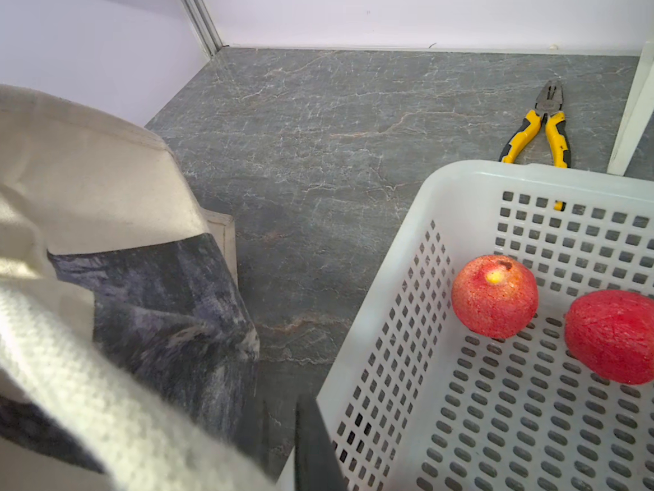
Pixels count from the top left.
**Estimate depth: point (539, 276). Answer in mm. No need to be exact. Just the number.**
321

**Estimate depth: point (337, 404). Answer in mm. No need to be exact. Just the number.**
229

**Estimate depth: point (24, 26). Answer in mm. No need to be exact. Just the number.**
522

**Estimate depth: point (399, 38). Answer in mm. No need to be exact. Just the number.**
604

